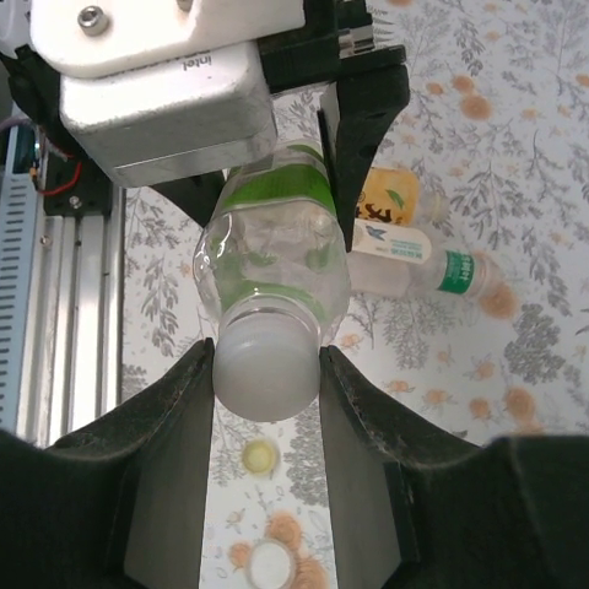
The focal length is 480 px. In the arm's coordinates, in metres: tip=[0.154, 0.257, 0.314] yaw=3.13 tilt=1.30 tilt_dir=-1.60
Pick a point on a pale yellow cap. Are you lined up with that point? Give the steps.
Pale yellow cap: at (260, 458)
Going straight down, the gripper lands at: (267, 354)
Offset right in the picture ~ 0.007 m
Offset up in the picture ~ 0.001 m
Picture right, in the arm's axes = (cos(yaw), sin(yaw)) = (cos(3.13), sin(3.13)) = (-1.000, 0.012)
Picture up, in the arm's axes = (-sin(yaw), cos(yaw)) = (-0.012, -1.000)
Move = offset right * picture right + offset up * picture up = 0.007 * (-1.000, 0.012) + 0.001 * (-0.012, -1.000) = (-0.007, -0.001) m
Goal = tip + move = (0.154, 0.257) + (-0.007, -0.001) = (0.147, 0.256) m
Distance to move = sqrt((-0.007)**2 + (-0.001)**2) = 0.007 m
Lined up (within 0.02 m)? 0.007 < 0.02, so yes
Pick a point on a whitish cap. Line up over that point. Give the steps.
Whitish cap: at (265, 361)
Going straight down, the gripper lands at: (267, 354)
Offset right in the picture ~ -0.001 m
Offset up in the picture ~ -0.005 m
Picture right, in the arm's axes = (cos(yaw), sin(yaw)) = (cos(3.13), sin(3.13)) = (-1.000, 0.012)
Picture up, in the arm's axes = (-sin(yaw), cos(yaw)) = (-0.012, -1.000)
Move = offset right * picture right + offset up * picture up = -0.001 * (-1.000, 0.012) + (-0.005) * (-0.012, -1.000) = (0.001, 0.005) m
Goal = tip + move = (0.154, 0.257) + (0.001, 0.005) = (0.155, 0.262) m
Distance to move = sqrt(0.001**2 + 0.005**2) = 0.005 m
Lined up already (within 0.02 m)? 0.005 < 0.02, so yes
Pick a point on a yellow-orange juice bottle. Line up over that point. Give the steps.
Yellow-orange juice bottle: at (388, 198)
Going straight down, the gripper lands at: (267, 354)
Offset right in the picture ~ 0.126 m
Offset up in the picture ~ 0.238 m
Picture right, in the arm's axes = (cos(yaw), sin(yaw)) = (cos(3.13), sin(3.13)) = (-1.000, 0.012)
Picture up, in the arm's axes = (-sin(yaw), cos(yaw)) = (-0.012, -1.000)
Move = offset right * picture right + offset up * picture up = 0.126 * (-1.000, 0.012) + 0.238 * (-0.012, -1.000) = (-0.129, -0.236) m
Goal = tip + move = (0.154, 0.257) + (-0.129, -0.236) = (0.025, 0.021) m
Distance to move = sqrt((-0.129)**2 + (-0.236)**2) = 0.269 m
Lined up already (within 0.02 m)? 0.269 >= 0.02, so no
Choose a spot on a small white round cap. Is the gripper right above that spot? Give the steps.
Small white round cap: at (271, 566)
Going straight down, the gripper lands at: (267, 354)
Offset right in the picture ~ 0.018 m
Offset up in the picture ~ -0.084 m
Picture right, in the arm's axes = (cos(yaw), sin(yaw)) = (cos(3.13), sin(3.13)) = (-1.000, 0.012)
Picture up, in the arm's axes = (-sin(yaw), cos(yaw)) = (-0.012, -1.000)
Move = offset right * picture right + offset up * picture up = 0.018 * (-1.000, 0.012) + (-0.084) * (-0.012, -1.000) = (-0.017, 0.084) m
Goal = tip + move = (0.154, 0.257) + (-0.017, 0.084) = (0.137, 0.341) m
Distance to move = sqrt((-0.017)**2 + 0.084**2) = 0.086 m
Lined up (within 0.02 m)? 0.086 >= 0.02, so no
